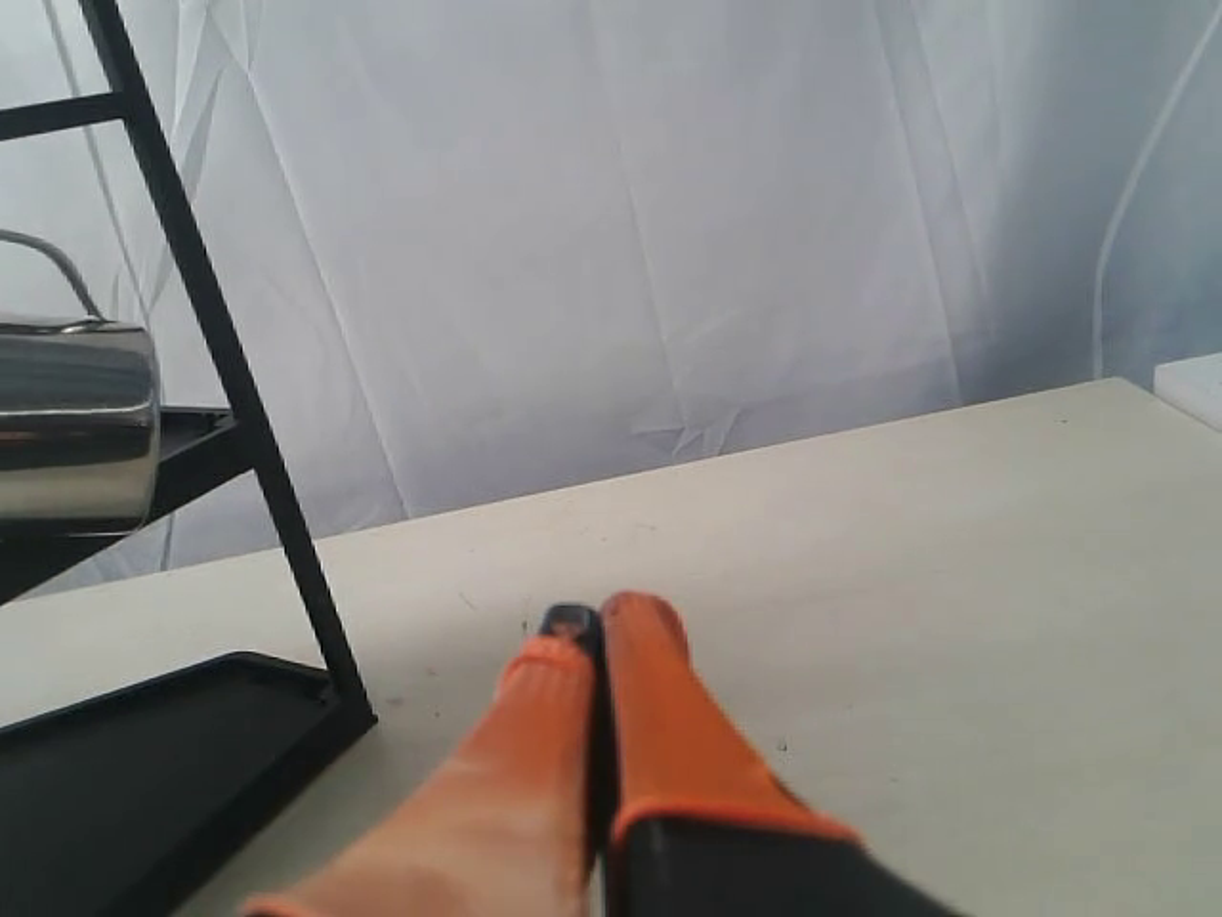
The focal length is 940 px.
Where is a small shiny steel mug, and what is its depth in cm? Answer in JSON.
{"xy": [79, 377], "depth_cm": 31.5}
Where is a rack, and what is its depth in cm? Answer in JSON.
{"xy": [134, 788], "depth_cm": 44.9}
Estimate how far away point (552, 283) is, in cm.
71.7
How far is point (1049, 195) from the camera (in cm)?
67.8
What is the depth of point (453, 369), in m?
0.74
